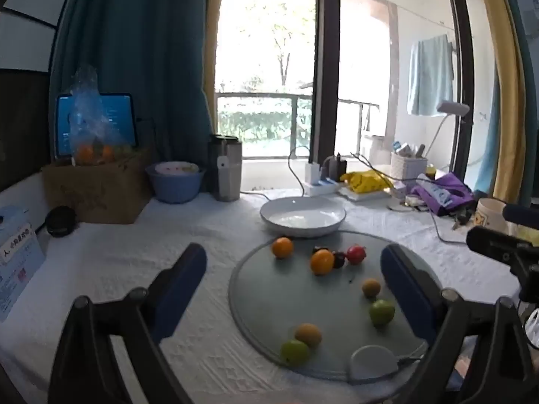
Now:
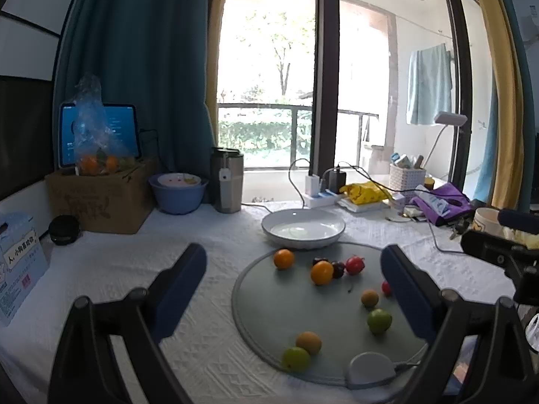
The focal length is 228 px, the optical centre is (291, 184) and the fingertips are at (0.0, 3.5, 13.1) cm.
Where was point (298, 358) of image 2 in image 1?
[296, 351]
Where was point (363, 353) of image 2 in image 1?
[365, 346]
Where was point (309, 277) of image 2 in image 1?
[308, 266]
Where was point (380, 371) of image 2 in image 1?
[383, 365]
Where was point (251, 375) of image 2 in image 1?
[248, 370]
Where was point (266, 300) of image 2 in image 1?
[264, 290]
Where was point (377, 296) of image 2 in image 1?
[379, 286]
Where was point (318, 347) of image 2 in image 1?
[318, 340]
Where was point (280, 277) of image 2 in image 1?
[279, 266]
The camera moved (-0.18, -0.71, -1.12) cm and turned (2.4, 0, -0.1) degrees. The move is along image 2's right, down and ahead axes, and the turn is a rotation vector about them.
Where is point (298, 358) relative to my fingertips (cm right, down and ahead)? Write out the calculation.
Same point in image 1: (296, 351)
Lens distortion: too large to triangulate
Depth by eye ≈ 17.4 cm
Right of the camera ≈ 0.6 cm
Down from the camera ≈ 16.9 cm
Offset = (right, down, depth) - fingertips = (0.6, 16.9, 17.4) - (0.0, 3.5, 13.1) = (0.6, 13.4, 4.3) cm
Between the fingers? no
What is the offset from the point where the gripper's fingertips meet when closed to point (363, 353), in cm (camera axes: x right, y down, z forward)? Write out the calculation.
Same point in image 1: (365, 346)
Lens distortion: too large to triangulate
Depth by eye ≈ 18.6 cm
Right of the camera ≈ 7.7 cm
Down from the camera ≈ 18.2 cm
Offset = (right, down, depth) - fingertips = (7.7, 18.2, 18.6) - (0.0, 3.5, 13.1) = (7.7, 14.7, 5.5) cm
Between the fingers? no
